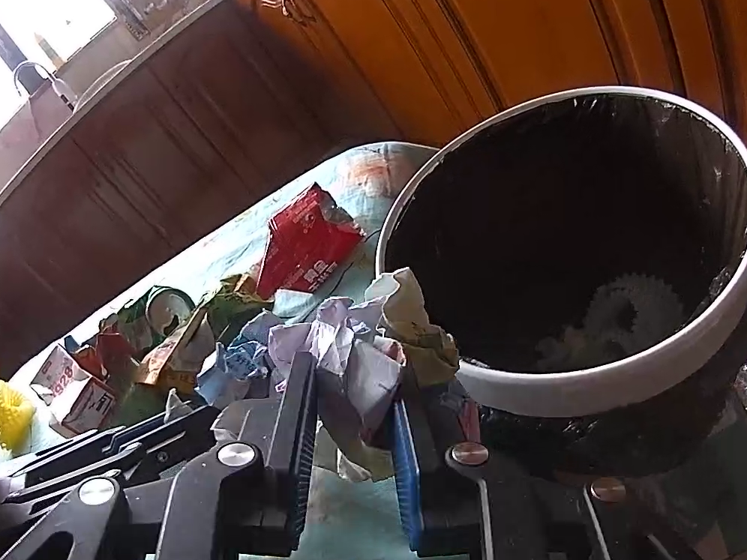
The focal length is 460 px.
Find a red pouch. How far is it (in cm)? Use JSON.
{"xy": [313, 235], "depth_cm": 30.2}
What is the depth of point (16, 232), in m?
1.321
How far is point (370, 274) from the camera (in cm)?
29.3
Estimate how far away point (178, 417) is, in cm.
20.5
